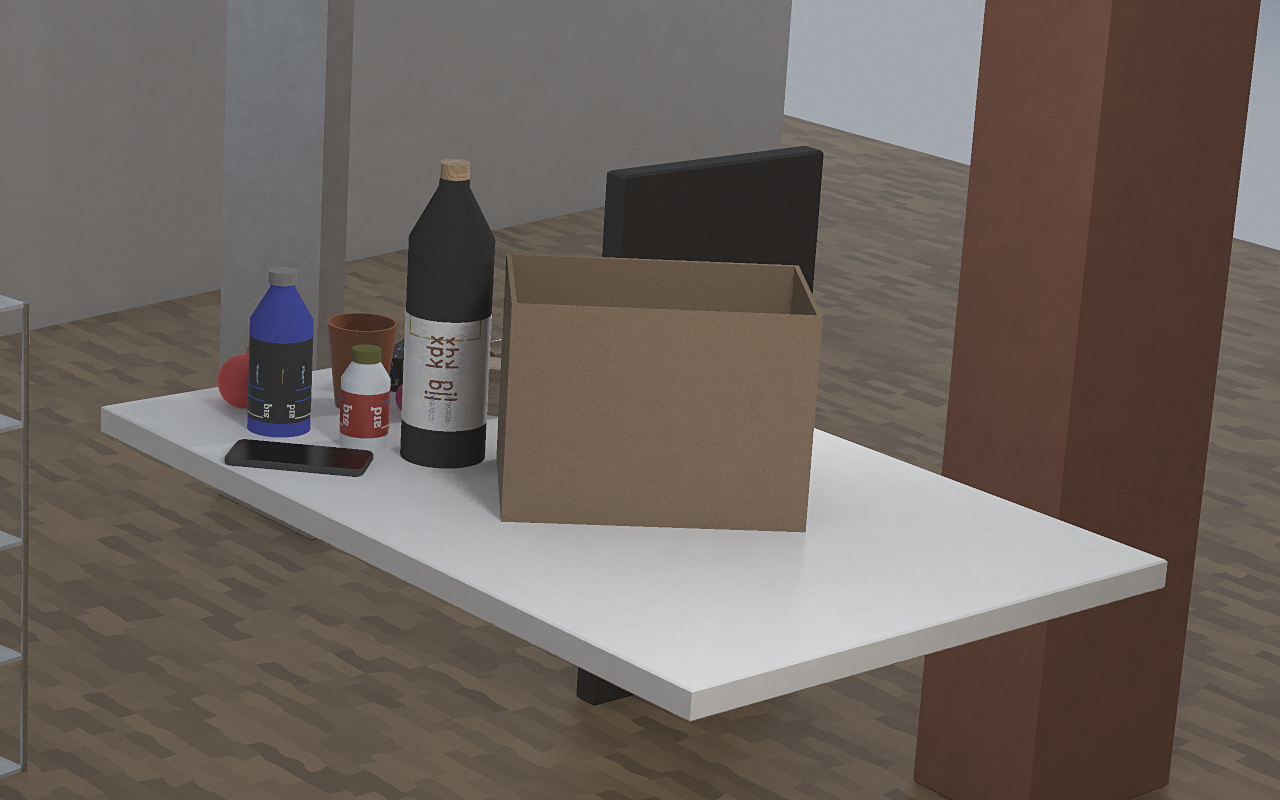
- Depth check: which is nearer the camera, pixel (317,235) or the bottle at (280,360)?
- The bottle at (280,360).
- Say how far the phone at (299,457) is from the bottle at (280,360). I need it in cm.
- 12 cm.
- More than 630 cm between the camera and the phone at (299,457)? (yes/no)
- No.
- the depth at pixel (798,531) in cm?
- 305 cm.
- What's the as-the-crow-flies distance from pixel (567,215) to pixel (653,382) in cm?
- 490 cm.
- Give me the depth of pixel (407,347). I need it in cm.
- 317 cm.
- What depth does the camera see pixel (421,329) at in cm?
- 314 cm.
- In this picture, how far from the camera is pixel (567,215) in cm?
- 788 cm.
